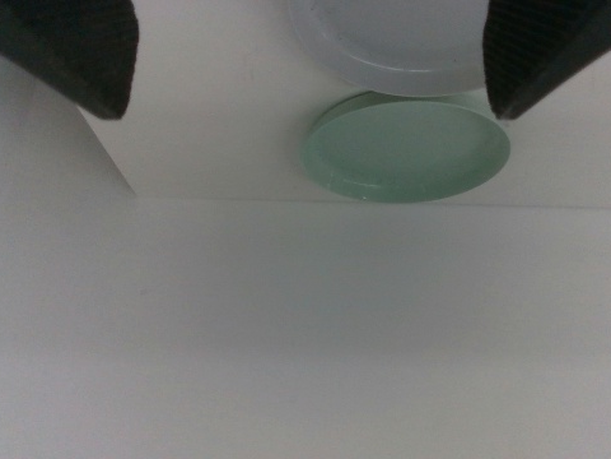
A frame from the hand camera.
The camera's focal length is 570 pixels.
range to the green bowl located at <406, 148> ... 0.539 metres
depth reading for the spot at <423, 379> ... 0.583 metres
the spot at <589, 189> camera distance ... 0.582 metres
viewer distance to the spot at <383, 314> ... 0.613 metres
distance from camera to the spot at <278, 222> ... 0.663 metres
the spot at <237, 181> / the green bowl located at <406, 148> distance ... 0.195 metres
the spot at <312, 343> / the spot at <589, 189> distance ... 0.330 metres
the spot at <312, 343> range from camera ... 0.606 metres
